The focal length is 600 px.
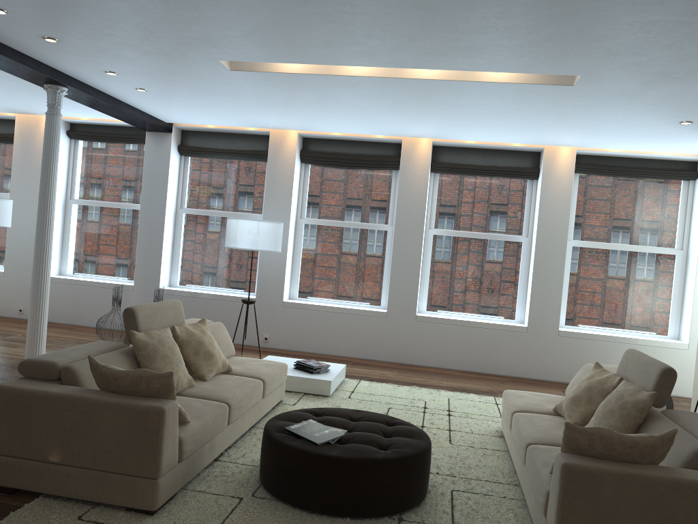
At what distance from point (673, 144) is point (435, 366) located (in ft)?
12.8

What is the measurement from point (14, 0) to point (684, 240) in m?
7.79

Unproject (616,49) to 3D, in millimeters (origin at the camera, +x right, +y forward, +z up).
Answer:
(1826, 4125, 1449)

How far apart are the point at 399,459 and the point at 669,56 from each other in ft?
10.7

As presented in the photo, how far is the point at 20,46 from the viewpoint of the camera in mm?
5316

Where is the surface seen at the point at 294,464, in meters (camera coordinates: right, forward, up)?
(-0.30, 3.35, -1.12)

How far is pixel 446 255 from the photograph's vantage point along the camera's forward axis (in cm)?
835

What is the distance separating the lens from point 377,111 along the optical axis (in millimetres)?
6593

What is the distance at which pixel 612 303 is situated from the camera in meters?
8.02

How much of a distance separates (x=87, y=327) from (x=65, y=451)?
614 cm

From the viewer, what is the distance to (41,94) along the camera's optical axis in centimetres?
727

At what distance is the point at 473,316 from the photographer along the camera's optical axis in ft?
27.2

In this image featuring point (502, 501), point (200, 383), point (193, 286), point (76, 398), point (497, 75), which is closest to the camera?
point (76, 398)

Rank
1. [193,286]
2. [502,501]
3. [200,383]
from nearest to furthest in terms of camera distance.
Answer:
[502,501], [200,383], [193,286]

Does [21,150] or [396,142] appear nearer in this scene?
[396,142]

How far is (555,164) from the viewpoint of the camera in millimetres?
7790

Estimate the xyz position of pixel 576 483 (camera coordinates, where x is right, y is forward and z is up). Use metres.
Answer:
(1.04, 2.78, -1.02)

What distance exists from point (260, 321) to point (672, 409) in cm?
567

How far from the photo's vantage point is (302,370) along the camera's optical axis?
6.22 meters

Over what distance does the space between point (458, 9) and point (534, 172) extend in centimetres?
472

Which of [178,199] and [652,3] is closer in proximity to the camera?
[652,3]

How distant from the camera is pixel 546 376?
7836 mm

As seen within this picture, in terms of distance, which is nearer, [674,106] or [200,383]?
[200,383]
